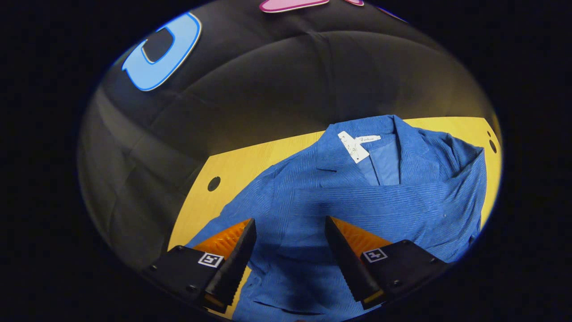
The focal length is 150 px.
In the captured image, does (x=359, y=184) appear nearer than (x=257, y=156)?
Yes

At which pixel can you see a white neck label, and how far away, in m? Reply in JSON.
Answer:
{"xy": [353, 145], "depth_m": 0.259}

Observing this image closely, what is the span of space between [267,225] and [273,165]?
0.459 ft

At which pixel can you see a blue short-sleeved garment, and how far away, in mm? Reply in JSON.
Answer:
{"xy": [340, 187], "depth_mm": 214}

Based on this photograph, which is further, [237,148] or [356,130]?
[237,148]

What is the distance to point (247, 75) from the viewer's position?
216 mm

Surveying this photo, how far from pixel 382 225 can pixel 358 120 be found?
0.247 metres

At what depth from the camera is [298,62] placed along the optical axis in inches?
7.34

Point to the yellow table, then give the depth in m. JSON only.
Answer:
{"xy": [232, 170], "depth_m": 0.381}

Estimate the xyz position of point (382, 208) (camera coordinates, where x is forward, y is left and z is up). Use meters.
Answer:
(0.160, -0.135, -0.070)

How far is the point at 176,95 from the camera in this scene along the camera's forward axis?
0.792ft

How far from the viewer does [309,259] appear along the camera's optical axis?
0.504 feet

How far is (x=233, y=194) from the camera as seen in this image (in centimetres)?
31.2

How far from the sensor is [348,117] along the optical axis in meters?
0.284

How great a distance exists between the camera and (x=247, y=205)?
0.257 meters

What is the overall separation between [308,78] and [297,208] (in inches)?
10.22

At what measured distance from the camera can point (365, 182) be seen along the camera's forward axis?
0.202 metres

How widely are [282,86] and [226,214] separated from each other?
31.3cm

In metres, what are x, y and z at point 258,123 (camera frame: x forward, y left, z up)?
(0.338, 0.071, 0.115)

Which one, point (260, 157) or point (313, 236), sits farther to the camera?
point (260, 157)
